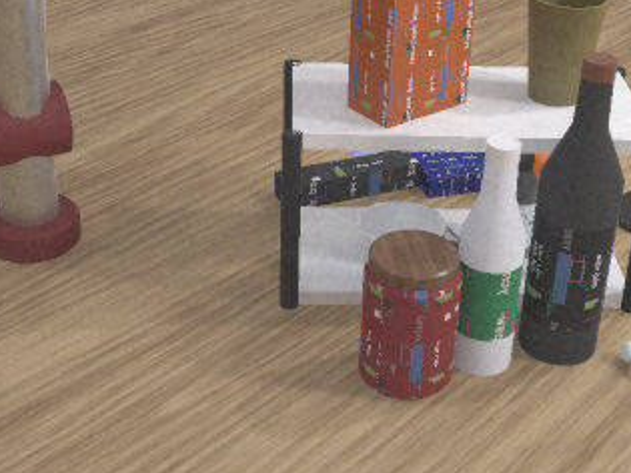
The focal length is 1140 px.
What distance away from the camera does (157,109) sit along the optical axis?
5.104 feet

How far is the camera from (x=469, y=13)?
3.543ft

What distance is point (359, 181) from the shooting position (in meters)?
1.346

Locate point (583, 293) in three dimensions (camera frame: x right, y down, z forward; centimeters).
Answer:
(24.8, 5.3, 104.9)

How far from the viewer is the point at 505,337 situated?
3.477ft

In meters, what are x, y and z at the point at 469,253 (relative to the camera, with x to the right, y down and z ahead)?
(0.138, 0.015, 1.017)

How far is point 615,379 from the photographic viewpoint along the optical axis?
107.5 centimetres

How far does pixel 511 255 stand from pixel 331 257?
259 mm

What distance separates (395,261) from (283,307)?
20.4 cm

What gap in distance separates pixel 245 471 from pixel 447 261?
24.8 cm

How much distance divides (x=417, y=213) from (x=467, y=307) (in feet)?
0.759

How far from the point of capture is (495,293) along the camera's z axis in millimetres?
1027

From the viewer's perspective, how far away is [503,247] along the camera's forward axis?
3.291 ft

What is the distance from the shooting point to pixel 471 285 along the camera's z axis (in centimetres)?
103.0

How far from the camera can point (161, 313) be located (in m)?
1.148

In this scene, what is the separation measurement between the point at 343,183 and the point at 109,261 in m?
0.291

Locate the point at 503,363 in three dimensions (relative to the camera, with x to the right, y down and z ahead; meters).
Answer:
(0.178, 0.120, 1.078)
